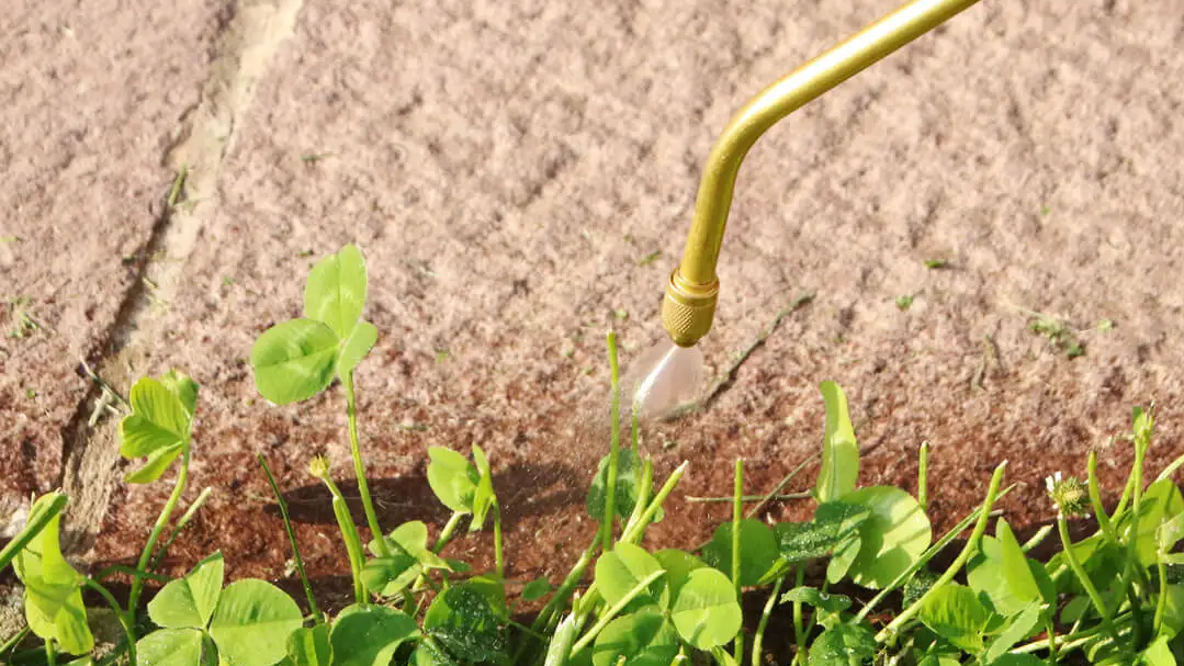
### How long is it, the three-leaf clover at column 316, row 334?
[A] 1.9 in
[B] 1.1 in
[B] 1.1 in

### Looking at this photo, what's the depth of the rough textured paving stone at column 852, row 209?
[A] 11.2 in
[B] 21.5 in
[B] 21.5 in

